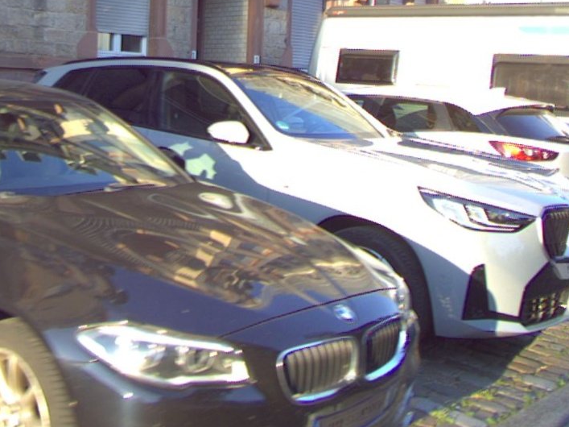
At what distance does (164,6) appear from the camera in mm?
11490

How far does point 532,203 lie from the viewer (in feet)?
15.7

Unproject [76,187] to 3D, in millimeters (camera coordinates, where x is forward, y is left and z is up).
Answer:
(3557, 932, 102)

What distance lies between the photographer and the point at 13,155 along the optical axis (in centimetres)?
462

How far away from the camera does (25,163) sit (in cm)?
471

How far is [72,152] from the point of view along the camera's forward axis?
4918mm

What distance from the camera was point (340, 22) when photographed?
436 inches

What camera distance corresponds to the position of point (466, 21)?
10087 millimetres

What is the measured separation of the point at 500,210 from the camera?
15.8 ft

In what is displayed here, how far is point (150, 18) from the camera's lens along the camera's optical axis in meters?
11.5

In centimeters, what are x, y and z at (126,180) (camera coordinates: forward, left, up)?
(382, 75, 14)

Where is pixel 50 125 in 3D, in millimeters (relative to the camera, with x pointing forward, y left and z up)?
(4667, 1397, 495)
